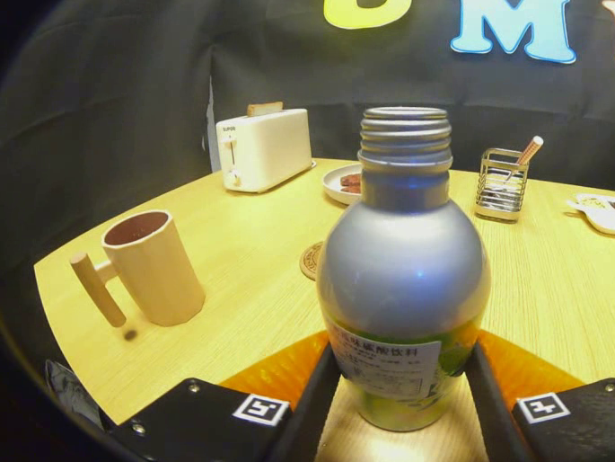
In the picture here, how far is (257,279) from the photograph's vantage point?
0.321m

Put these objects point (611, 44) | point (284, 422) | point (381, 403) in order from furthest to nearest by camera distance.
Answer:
1. point (611, 44)
2. point (381, 403)
3. point (284, 422)

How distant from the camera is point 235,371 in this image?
208 mm

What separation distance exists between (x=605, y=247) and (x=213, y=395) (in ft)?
1.435

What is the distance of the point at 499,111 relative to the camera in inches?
21.01

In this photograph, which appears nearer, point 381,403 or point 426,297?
point 426,297

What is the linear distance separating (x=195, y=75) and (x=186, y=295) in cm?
108.0

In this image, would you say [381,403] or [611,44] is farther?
[611,44]

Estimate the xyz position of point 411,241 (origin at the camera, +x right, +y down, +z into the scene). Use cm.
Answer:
(2.9, 0.3, 7.8)

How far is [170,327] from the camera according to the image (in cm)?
26.6

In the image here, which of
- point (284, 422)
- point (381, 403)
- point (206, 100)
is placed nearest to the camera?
point (284, 422)

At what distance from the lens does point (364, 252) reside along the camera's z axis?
3.26 inches

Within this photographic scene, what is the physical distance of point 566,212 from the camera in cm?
33.1

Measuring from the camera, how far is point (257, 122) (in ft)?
1.676

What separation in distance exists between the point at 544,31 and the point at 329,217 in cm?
71.9

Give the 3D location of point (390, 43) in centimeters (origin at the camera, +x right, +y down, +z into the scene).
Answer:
(17.4, -57.3, 61.4)

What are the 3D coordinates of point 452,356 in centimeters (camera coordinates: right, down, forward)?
(4.7, 5.3, 8.7)

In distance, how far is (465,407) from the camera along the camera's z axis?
13.6 cm

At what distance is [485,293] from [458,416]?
0.126 meters

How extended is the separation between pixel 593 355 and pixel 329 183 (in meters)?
0.501

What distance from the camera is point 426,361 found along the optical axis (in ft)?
0.280

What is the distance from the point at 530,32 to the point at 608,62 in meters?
0.223
